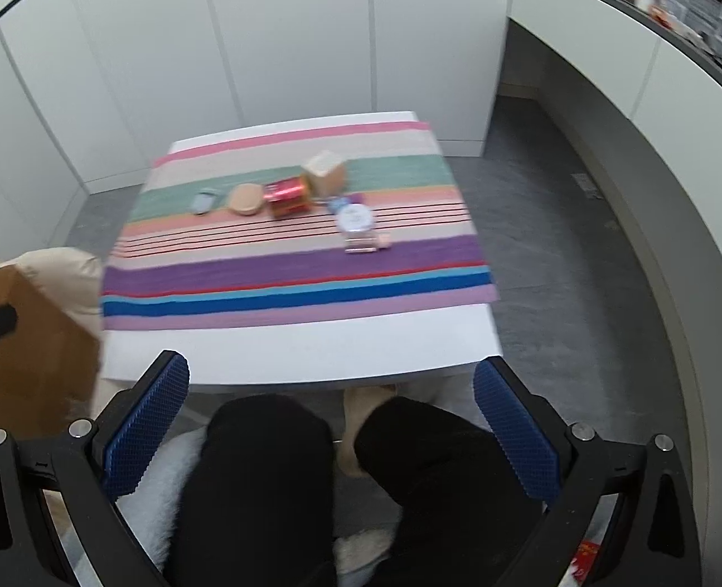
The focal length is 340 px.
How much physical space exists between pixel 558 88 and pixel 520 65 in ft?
0.79

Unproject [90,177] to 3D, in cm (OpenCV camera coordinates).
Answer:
(-123.5, -50.5, 114.8)

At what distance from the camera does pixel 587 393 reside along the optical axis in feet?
2.62

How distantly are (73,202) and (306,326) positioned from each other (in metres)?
1.48

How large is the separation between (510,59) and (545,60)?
21.9 centimetres

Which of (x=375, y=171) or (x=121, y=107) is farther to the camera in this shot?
(x=121, y=107)

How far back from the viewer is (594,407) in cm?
77.7

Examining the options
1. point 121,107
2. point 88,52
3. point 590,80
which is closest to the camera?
point 590,80

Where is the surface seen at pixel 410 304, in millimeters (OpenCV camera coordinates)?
(64, 15, 440)

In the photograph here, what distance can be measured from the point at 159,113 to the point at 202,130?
0.18m

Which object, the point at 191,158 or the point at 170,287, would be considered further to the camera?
the point at 191,158

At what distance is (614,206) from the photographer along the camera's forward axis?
1122mm

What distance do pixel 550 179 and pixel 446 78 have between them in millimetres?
604

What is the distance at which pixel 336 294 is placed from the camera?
0.45 metres

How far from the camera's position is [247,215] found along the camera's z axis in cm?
52.0

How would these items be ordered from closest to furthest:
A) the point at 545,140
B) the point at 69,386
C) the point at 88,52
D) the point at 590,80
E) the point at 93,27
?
1. the point at 69,386
2. the point at 590,80
3. the point at 93,27
4. the point at 88,52
5. the point at 545,140

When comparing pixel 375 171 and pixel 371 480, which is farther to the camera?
pixel 371 480

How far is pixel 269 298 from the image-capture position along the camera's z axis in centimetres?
44.6

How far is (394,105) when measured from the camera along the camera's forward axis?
1.05m

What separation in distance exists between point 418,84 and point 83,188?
154.7 centimetres

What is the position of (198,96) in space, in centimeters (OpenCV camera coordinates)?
(-54.5, -66.1, 93.0)

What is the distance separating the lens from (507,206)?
44.43 inches

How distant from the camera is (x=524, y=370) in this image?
84.9 centimetres
